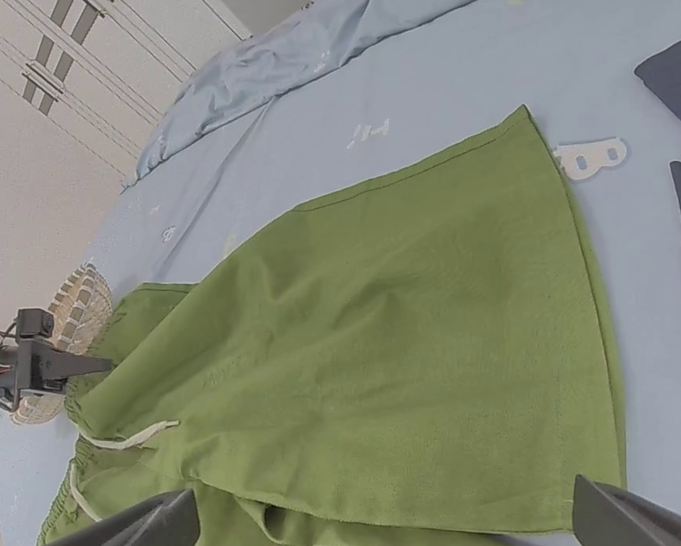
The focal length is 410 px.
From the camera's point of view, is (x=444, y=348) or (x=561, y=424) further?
(x=444, y=348)

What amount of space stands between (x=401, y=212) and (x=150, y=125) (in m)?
1.92

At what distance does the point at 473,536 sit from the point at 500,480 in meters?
0.03

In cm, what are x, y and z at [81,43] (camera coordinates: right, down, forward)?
(-108.7, -95.4, 143.3)

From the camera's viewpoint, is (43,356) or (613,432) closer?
(613,432)

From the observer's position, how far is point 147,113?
68.38 inches

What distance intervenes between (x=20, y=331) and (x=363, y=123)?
17.36 inches

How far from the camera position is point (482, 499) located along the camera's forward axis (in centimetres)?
14.4

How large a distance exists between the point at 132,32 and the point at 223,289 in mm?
1518

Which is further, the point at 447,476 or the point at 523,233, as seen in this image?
the point at 523,233

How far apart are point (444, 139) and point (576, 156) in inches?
4.61

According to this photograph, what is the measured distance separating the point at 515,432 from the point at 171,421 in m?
0.25

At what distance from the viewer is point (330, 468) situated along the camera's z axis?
0.19 metres

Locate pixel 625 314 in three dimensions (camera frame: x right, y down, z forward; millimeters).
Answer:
(128, 18, 158)

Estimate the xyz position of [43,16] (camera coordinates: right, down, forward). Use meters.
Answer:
(-1.242, -1.064, 1.333)

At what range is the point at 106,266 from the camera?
856 millimetres

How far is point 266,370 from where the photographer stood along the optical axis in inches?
10.46

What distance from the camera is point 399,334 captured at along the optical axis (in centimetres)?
22.7

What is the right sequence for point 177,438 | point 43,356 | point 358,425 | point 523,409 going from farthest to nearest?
point 43,356 → point 177,438 → point 358,425 → point 523,409

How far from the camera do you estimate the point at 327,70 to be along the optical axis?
0.59 metres

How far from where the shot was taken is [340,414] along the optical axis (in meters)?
0.21

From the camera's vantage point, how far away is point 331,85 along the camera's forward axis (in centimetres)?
54.9

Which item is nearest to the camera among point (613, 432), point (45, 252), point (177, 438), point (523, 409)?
point (613, 432)
